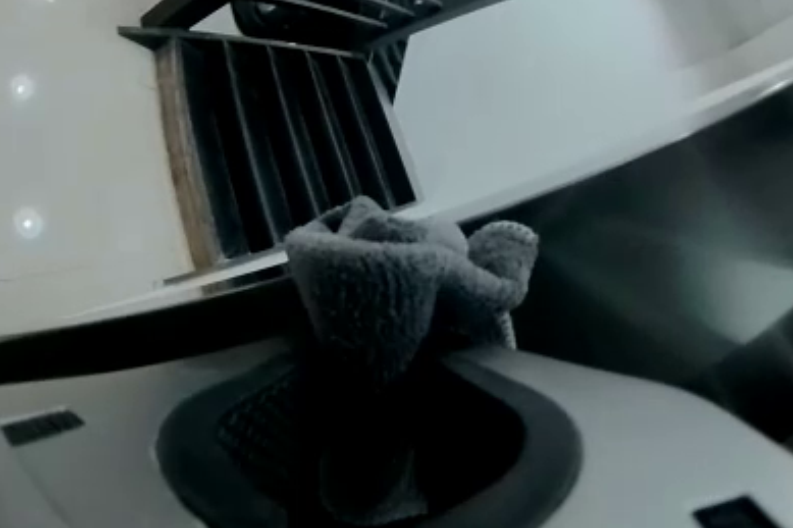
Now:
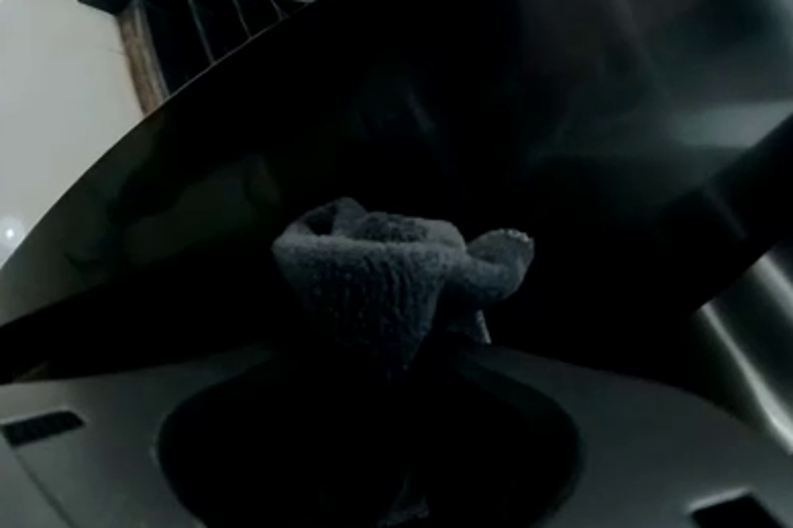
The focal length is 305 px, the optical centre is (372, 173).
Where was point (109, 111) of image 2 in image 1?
[137, 144]
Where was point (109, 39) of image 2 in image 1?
[144, 75]
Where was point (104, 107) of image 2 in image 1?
[134, 139]
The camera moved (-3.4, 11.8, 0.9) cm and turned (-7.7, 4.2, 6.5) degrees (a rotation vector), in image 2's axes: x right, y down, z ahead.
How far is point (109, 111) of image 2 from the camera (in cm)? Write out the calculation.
In image 1: (137, 144)
Lens distortion: too large to triangulate
Depth ~ 100.5 cm
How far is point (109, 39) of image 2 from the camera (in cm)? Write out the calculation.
In image 1: (144, 75)
Lens distortion: too large to triangulate
Depth ~ 108.1 cm
